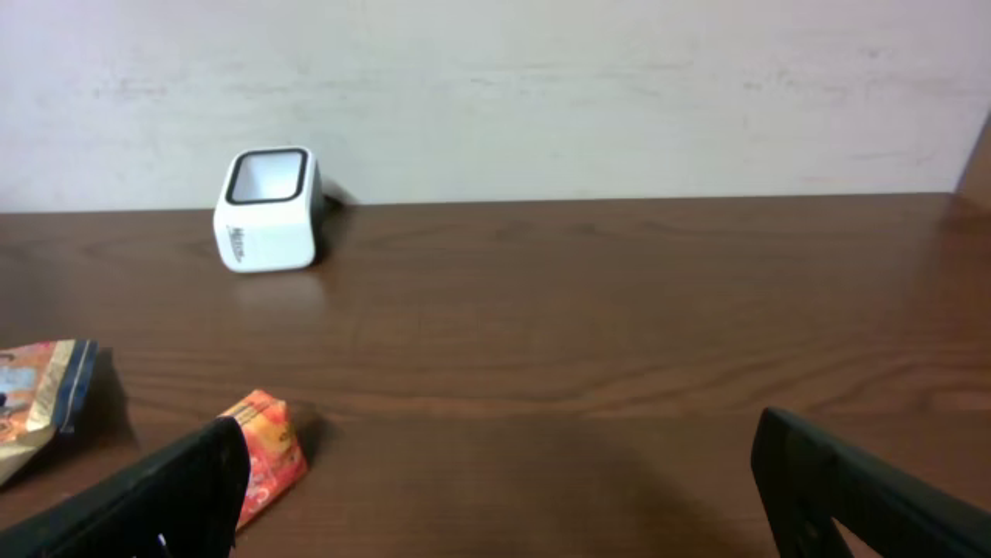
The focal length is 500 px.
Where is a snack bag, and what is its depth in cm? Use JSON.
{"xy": [259, 411], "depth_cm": 25.6}
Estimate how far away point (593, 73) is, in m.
0.521
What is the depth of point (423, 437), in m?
0.303
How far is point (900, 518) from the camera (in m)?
0.062
